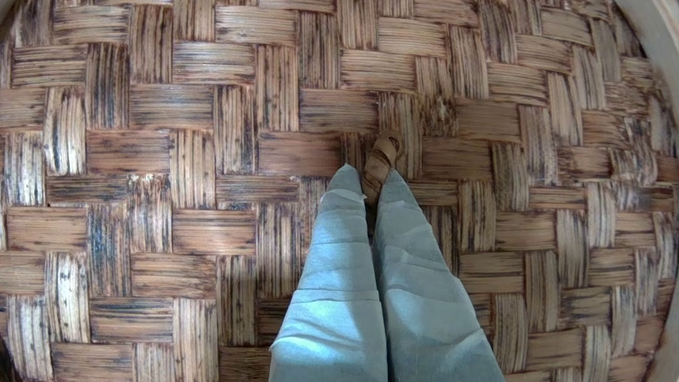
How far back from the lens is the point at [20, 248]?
12.9 cm or so.
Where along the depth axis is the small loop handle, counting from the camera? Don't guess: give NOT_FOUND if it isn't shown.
Approximately 13.8 cm.
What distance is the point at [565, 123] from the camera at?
It's about 15.8 cm away.
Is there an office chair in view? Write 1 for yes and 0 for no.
0
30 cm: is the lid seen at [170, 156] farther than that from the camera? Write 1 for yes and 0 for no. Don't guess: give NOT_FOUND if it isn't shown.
0
